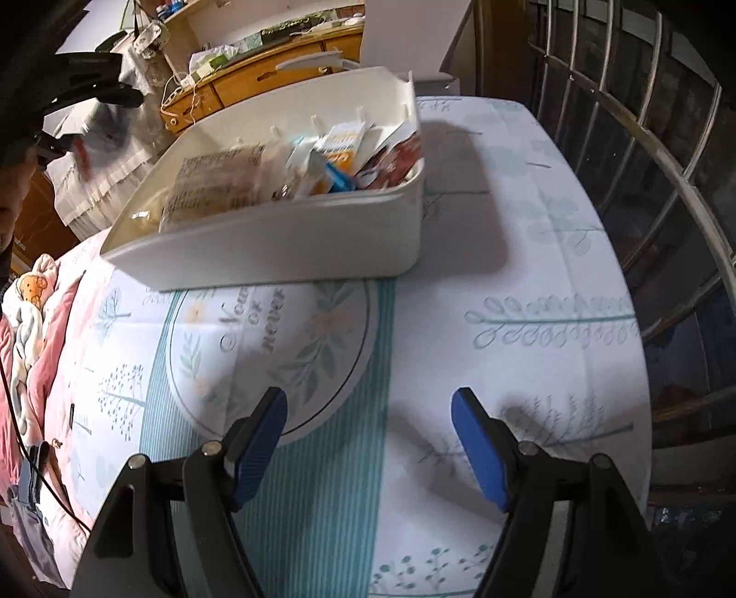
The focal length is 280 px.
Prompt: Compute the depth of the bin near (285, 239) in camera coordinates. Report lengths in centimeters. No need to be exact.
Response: approx. 16 centimeters

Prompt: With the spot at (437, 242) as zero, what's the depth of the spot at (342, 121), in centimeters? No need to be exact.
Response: approx. 9 centimeters

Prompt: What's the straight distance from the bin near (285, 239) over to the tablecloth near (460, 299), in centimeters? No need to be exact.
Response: approx. 12 centimeters

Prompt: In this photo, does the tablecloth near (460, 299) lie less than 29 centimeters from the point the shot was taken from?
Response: yes

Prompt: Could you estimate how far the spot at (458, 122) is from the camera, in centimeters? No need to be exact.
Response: approx. 29 centimeters

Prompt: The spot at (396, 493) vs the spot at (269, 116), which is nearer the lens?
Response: the spot at (396, 493)

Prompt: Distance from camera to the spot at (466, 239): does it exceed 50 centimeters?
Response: no

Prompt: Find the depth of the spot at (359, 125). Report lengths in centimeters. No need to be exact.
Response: approx. 28 centimeters

